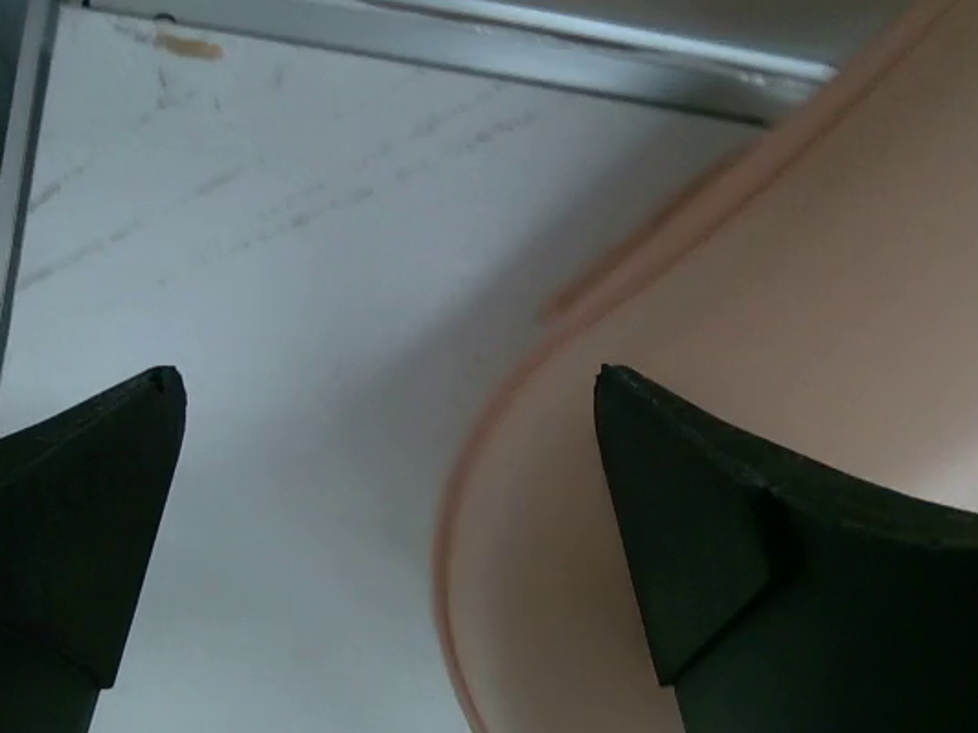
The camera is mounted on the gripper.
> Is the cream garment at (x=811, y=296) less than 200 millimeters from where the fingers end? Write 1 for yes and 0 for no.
1
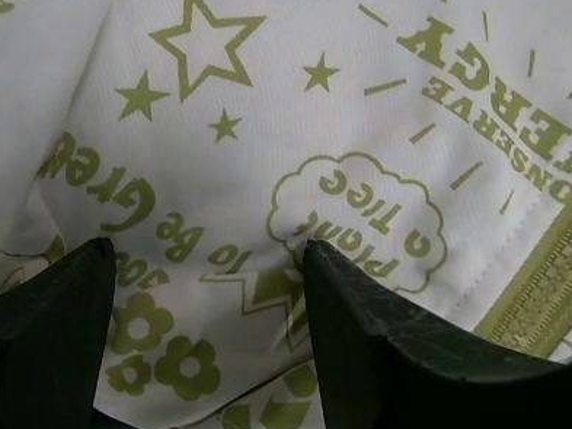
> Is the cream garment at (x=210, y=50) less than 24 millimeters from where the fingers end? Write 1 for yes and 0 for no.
0
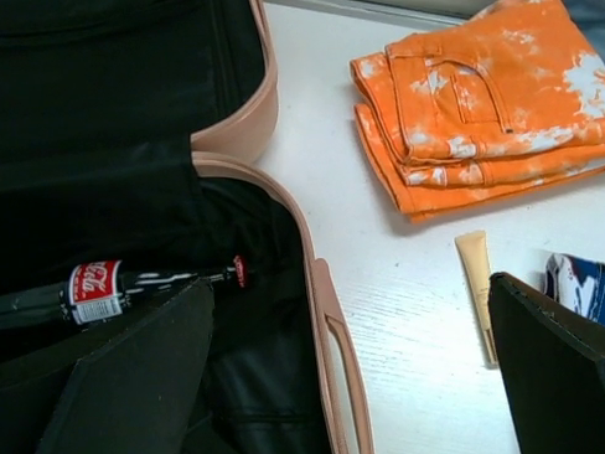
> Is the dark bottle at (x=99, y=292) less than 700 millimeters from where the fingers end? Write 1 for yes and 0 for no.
1
